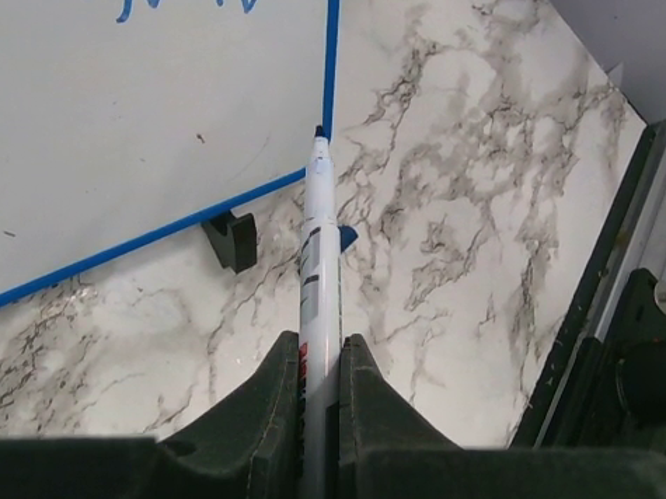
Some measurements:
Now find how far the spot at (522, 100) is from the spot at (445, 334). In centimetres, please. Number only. 21
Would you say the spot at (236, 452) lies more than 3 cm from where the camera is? yes
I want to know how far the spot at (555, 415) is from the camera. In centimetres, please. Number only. 38
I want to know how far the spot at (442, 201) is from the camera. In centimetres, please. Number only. 38
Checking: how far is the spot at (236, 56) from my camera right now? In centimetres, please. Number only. 22
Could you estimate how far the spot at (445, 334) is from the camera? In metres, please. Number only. 0.35
